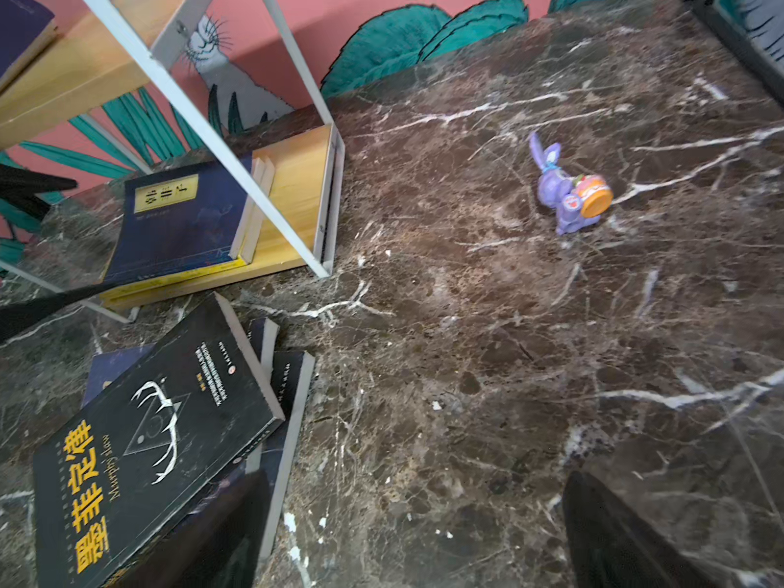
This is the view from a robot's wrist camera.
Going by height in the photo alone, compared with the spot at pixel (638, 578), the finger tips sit higher.
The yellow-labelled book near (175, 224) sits 0.369 meters from the camera.
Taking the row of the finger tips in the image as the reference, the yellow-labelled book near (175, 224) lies above it.
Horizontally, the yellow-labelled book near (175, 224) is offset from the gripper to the left.
